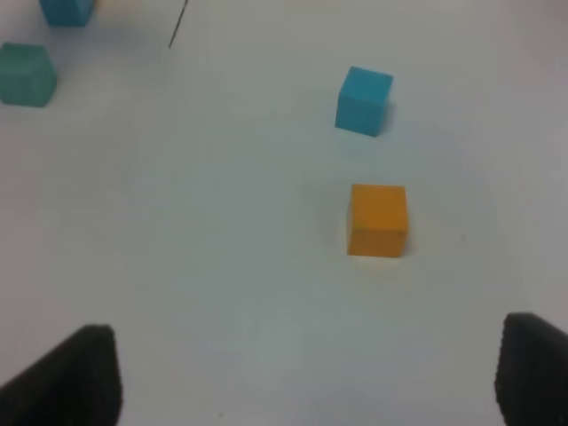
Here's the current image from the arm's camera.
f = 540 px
If a visual-servo error is the teal cube located at x=26, y=75's pixel position minus the loose blue cube located at x=365, y=100's, does the x part of that error point right or left? left
If I drag the loose blue cube located at x=365, y=100 straight away from the teal cube located at x=26, y=75, which way does it move in the image, left or right? right
